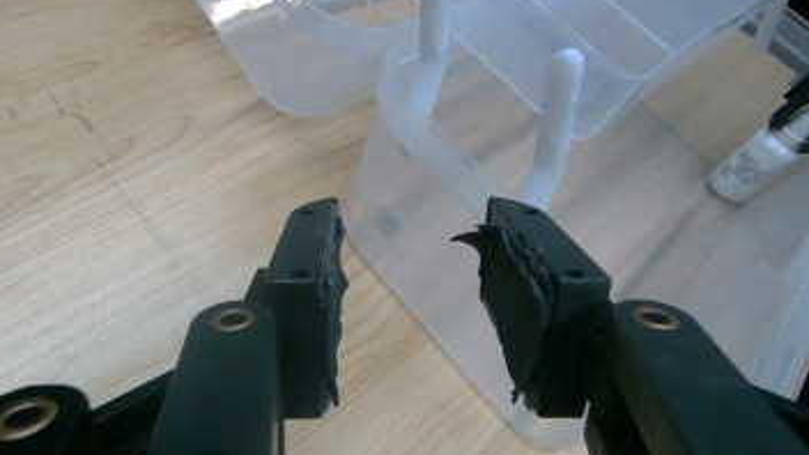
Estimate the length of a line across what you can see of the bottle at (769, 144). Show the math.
Physical span ≈ 2.9 cm
Endpoints: (759, 132), (787, 165)
Span in the image = √((787 − 759)² + (165 − 132)²) = 43 px
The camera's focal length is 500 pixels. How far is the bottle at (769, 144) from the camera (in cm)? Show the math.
Distance = focal length × physical span ÷ span in the image = 500 × 2.9 ÷ 43 = 33.7 cm
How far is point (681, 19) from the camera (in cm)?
23.5
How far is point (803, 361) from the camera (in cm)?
17.2
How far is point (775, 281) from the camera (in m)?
0.230
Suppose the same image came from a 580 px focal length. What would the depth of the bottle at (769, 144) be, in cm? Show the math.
Distance = focal length × physical span ÷ span in the image = 580 × 2.9 ÷ 43 = 39.1 cm
